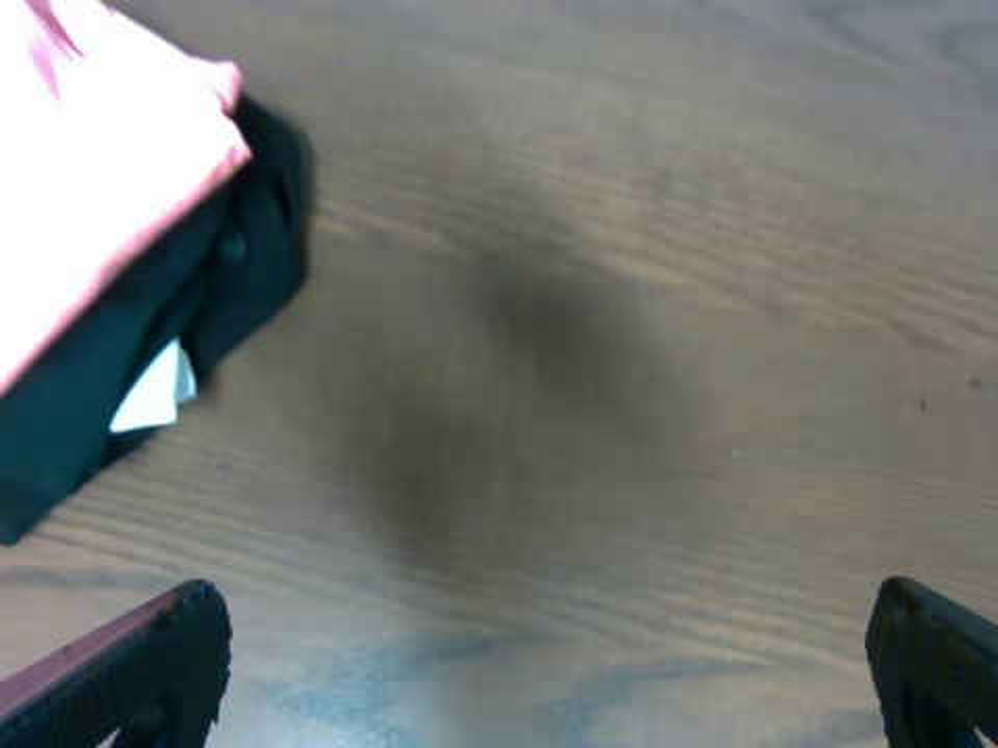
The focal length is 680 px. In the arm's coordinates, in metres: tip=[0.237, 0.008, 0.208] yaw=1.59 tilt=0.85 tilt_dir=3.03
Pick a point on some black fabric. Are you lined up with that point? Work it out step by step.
Black fabric: at (211, 281)
Going straight down, the gripper lands at: (459, 636)
Offset right in the picture ≈ -0.118 m
Offset up in the picture ≈ 0.142 m
Picture right, in the arm's axes = (cos(yaw), sin(yaw)) = (cos(1.59), sin(1.59)) = (-0.019, 1.000)
Picture up, in the arm's axes = (-sin(yaw), cos(yaw)) = (-1.000, -0.019)
Move = offset right * picture right + offset up * picture up = -0.118 * (-0.019, 1.000) + 0.142 * (-1.000, -0.019) = (-0.140, -0.121) m
New position = tip + move = (0.237, 0.008) + (-0.140, -0.121) = (0.097, -0.113) m
Length of the move = sqrt((-0.140)^2 + (-0.121)^2) = 0.185 m
Lined up (within 0.02 m)? 0.185 >= 0.02, so no
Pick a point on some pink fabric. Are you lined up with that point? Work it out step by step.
Pink fabric: at (55, 136)
Going straight down, the gripper lands at: (459, 636)
Offset right in the picture ≈ -0.149 m
Offset up in the picture ≈ 0.152 m
Picture right, in the arm's axes = (cos(yaw), sin(yaw)) = (cos(1.59), sin(1.59)) = (-0.019, 1.000)
Picture up, in the arm's axes = (-sin(yaw), cos(yaw)) = (-1.000, -0.019)
Move = offset right * picture right + offset up * picture up = -0.149 * (-0.019, 1.000) + 0.152 * (-1.000, -0.019) = (-0.149, -0.152) m
New position = tip + move = (0.237, 0.008) + (-0.149, -0.152) = (0.088, -0.144) m
Length of the move = sqrt((-0.149)^2 + (-0.152)^2) = 0.213 m
Lined up (within 0.02 m)? 0.213 >= 0.02, so no
